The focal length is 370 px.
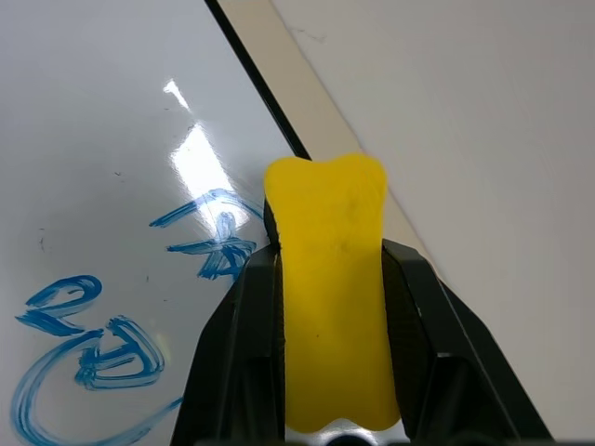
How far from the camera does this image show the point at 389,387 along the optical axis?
0.261 ft

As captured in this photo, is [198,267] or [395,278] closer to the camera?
[395,278]

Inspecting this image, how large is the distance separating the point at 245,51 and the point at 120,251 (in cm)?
8.6

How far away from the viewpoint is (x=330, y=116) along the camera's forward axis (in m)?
0.14

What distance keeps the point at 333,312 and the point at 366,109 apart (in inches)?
3.62

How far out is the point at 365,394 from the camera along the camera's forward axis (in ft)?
0.26

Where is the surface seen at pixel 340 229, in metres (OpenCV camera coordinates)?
(0.012, 0.001, 0.089)

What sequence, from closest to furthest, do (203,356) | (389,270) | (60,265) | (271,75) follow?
(203,356) → (389,270) → (60,265) → (271,75)

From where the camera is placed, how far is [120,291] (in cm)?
11.1

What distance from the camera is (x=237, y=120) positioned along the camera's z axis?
5.16 inches

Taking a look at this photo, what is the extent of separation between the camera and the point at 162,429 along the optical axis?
10.4cm

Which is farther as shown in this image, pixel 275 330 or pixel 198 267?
pixel 198 267

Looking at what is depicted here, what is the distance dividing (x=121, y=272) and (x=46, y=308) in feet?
0.08

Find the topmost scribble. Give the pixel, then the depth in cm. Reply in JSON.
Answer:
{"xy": [218, 248], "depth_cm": 11.9}

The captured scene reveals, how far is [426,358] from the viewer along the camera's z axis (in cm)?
6.4

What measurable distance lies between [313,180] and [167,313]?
0.06 meters

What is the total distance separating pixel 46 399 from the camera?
101mm

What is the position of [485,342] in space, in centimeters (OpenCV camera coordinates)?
(3.4, 2.1, 6.5)
